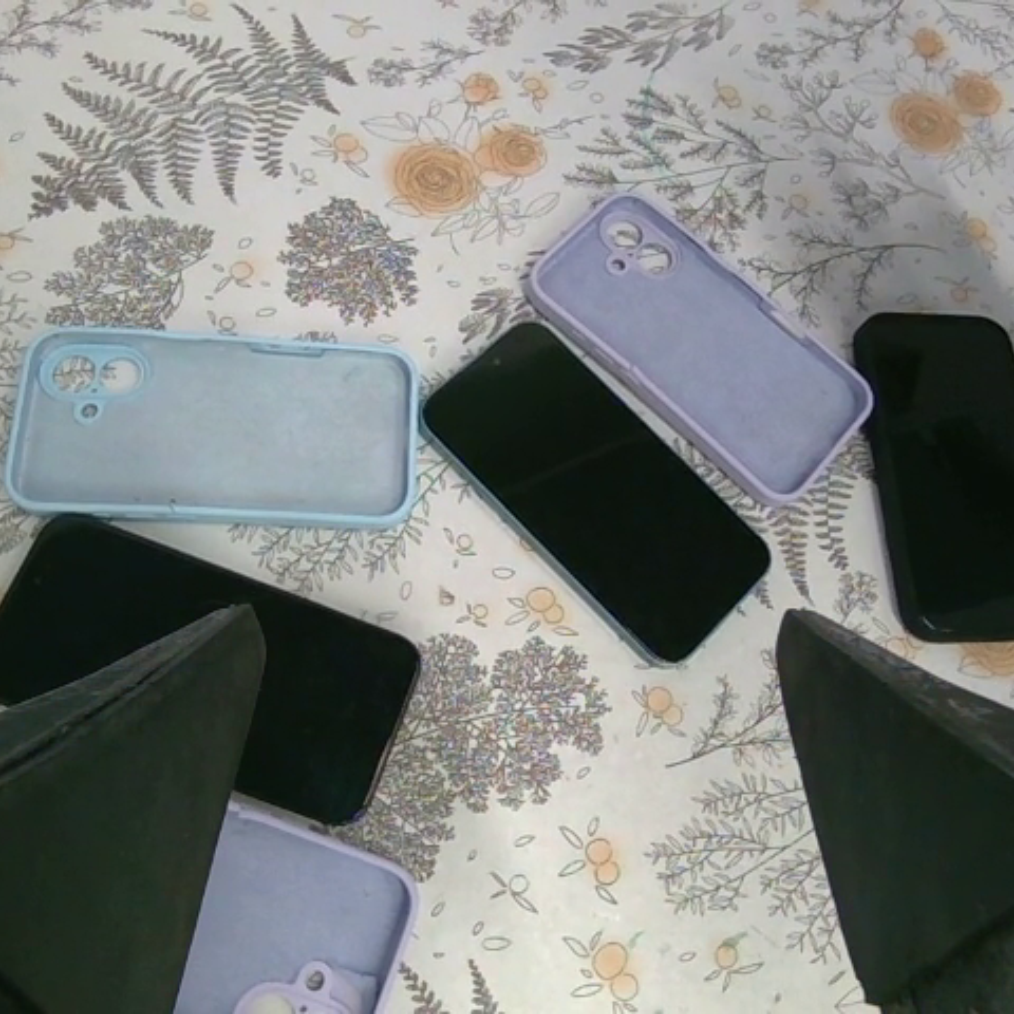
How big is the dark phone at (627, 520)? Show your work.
Actual size ≈ 14.5 cm
Endpoints: (470, 363), (724, 617)
Size in pixels = sqrt((724 - 470)^2 + (617 - 363)^2) = 359 px
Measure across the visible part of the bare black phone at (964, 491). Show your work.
Actual size ≈ 15.1 cm
Endpoints: (934, 315), (991, 640)
Size in pixels = sqrt((991 - 934)^2 + (640 - 315)^2) = 330 px
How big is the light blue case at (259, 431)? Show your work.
Actual size ≈ 15.3 cm
Endpoints: (16, 416), (415, 442)
Size in pixels = sqrt((415 - 16)^2 + (442 - 416)^2) = 400 px
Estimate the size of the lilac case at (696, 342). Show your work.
Actual size ≈ 15.4 cm
Endpoints: (569, 232), (830, 457)
Size in pixels = sqrt((830 - 569)^2 + (457 - 232)^2) = 345 px
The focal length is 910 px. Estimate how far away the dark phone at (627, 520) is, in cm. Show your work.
Depth = focal length * actual size / size in pixels = 910 * 14.5 / 359 = 36.8 cm
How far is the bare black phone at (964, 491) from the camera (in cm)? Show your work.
Depth = focal length * actual size / size in pixels = 910 * 15.1 / 330 = 41.6 cm
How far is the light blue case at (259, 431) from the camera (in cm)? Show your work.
Depth = focal length * actual size / size in pixels = 910 * 15.3 / 400 = 34.8 cm
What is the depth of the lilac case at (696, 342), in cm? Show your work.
Depth = focal length * actual size / size in pixels = 910 * 15.4 / 345 = 40.6 cm
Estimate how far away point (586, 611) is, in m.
0.359
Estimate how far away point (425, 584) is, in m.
0.353
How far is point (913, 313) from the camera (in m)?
0.419
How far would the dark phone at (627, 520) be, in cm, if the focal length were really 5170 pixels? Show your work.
Depth = focal length * actual size / size in pixels = 5170 * 14.5 / 359 = 208.8 cm
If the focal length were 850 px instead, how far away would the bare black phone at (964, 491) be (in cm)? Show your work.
Depth = focal length * actual size / size in pixels = 850 * 15.1 / 330 = 38.9 cm
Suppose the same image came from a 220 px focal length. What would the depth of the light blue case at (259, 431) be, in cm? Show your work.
Depth = focal length * actual size / size in pixels = 220 * 15.3 / 400 = 8.4 cm
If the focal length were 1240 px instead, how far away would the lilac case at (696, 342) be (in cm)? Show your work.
Depth = focal length * actual size / size in pixels = 1240 * 15.4 / 345 = 55.4 cm
